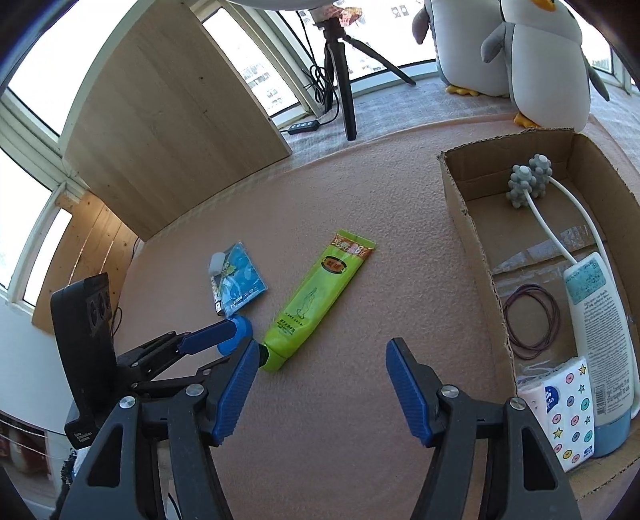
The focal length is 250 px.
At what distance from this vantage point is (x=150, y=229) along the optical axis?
1.841 feet

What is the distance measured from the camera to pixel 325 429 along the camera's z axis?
18.0 cm

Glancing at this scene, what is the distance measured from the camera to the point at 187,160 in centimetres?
39.1

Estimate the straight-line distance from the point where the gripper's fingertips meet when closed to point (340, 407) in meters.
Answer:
0.09

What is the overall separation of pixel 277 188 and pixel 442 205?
238mm

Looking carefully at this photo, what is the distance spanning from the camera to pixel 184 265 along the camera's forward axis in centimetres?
40.3

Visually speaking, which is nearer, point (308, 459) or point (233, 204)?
point (308, 459)

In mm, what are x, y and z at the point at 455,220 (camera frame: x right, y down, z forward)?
(117, -50, 191)

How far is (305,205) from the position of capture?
304mm

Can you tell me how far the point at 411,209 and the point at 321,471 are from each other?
0.26 m

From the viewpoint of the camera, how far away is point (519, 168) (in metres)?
0.13

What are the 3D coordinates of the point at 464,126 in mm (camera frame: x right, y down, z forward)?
(185, -196, 235)

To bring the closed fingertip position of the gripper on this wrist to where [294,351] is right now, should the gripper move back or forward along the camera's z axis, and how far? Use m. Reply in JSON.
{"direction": "forward", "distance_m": 0.085}

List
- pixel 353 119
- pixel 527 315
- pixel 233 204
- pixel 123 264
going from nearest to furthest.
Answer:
pixel 527 315
pixel 353 119
pixel 233 204
pixel 123 264

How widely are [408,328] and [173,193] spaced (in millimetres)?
538

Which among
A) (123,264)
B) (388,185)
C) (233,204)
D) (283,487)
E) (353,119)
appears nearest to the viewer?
(283,487)

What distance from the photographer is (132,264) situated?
61.4cm

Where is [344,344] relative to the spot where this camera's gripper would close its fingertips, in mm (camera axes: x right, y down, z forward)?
(19, 20, 77)

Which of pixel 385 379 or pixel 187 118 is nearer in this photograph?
pixel 385 379

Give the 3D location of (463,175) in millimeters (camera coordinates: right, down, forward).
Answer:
(122, -88, 174)

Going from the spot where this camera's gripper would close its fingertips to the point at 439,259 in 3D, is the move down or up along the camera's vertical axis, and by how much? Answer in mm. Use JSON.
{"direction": "up", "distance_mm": 52}

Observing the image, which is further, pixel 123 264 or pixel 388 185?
pixel 123 264

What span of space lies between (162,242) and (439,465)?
0.65 metres

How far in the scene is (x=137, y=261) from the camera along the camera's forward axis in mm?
588

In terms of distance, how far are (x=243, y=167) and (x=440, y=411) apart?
45.8cm

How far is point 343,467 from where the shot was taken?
0.516ft

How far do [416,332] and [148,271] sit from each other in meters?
0.60
